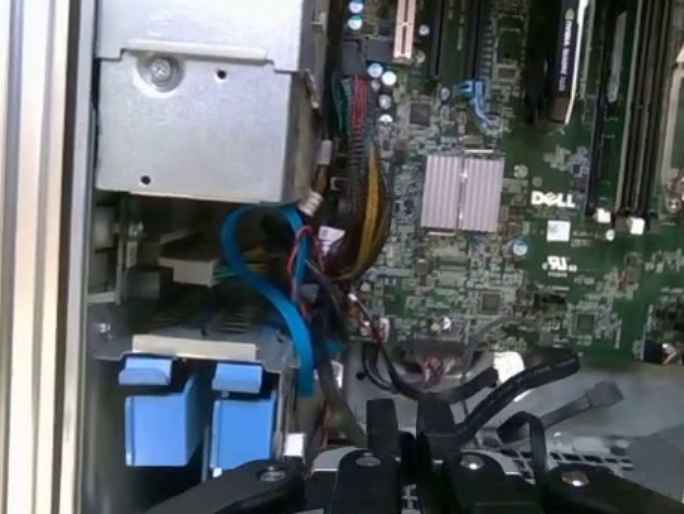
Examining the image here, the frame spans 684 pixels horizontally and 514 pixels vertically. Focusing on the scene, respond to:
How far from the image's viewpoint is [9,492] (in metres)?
0.20

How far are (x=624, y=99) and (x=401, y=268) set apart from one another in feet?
0.49

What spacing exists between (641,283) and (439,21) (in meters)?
0.19

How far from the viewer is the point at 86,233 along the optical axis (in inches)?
7.79

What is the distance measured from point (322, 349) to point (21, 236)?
12.6 centimetres

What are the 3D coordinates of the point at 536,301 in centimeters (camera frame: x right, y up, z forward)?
(11.4, -2.6, 34.5)

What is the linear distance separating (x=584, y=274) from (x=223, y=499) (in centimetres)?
29.2

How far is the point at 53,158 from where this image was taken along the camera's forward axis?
7.43 inches

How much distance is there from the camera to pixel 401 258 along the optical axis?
0.34 m

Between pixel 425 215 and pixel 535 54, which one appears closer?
pixel 535 54

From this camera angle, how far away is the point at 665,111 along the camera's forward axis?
327 mm

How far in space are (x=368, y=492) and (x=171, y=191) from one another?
0.13m

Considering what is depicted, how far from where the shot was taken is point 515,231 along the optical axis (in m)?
0.34

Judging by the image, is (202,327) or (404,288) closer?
(202,327)

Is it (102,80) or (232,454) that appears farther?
(232,454)

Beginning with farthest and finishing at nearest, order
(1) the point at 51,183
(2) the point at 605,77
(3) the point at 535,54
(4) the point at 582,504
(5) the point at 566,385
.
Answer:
(5) the point at 566,385 > (2) the point at 605,77 > (3) the point at 535,54 > (1) the point at 51,183 > (4) the point at 582,504

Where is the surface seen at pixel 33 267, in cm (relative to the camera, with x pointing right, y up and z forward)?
(-10.0, -0.3, 19.3)

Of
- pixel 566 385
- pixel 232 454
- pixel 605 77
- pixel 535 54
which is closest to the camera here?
pixel 232 454

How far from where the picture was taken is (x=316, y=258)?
277mm

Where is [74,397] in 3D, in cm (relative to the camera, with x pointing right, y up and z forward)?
(-9.0, -4.7, 20.2)

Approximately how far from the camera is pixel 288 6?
7.39 inches

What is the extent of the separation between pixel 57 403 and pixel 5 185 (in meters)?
0.07

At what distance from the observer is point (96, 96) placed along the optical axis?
19.4 cm
